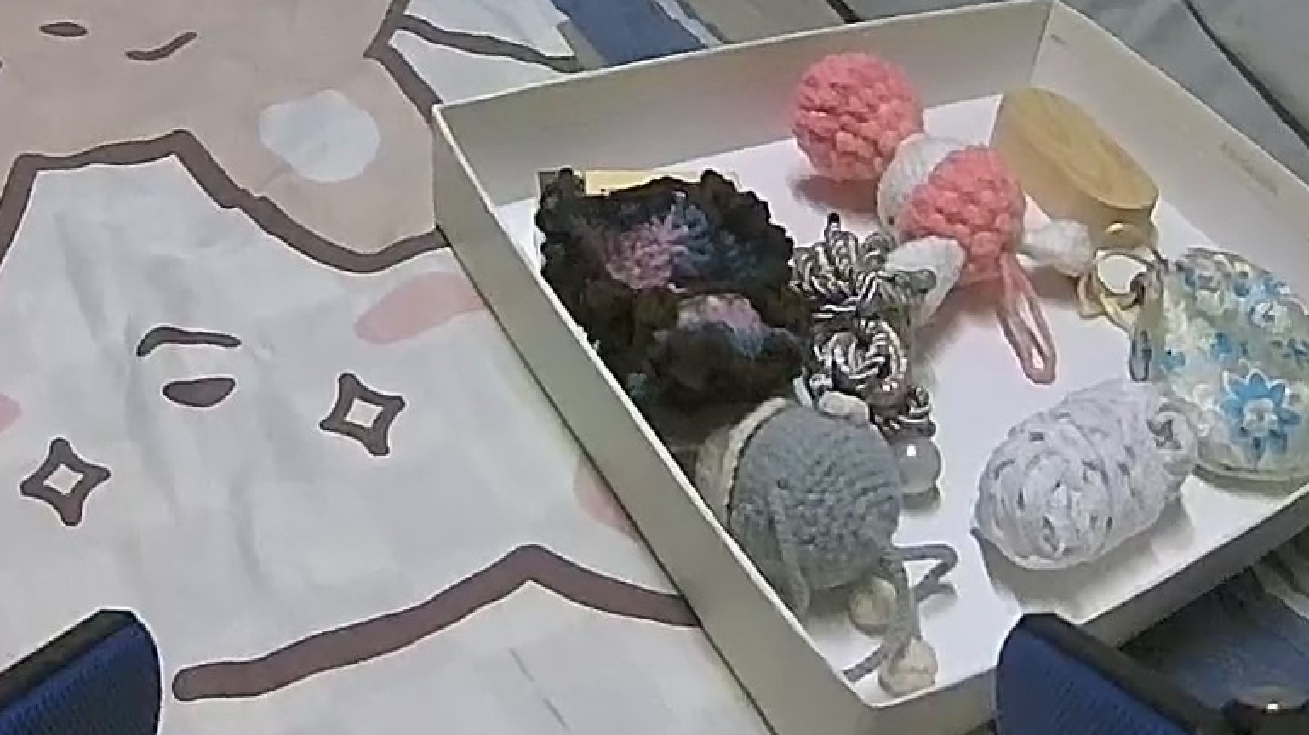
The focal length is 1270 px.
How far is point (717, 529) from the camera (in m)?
0.314
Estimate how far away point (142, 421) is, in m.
0.383
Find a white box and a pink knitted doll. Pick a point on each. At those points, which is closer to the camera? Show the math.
White box: at (688, 111), depth ≈ 49.7 cm
Pink knitted doll: at (954, 203), depth ≈ 42.7 cm
Comparison: 42.7 < 49.7
Closer: pink knitted doll
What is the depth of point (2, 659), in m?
0.308
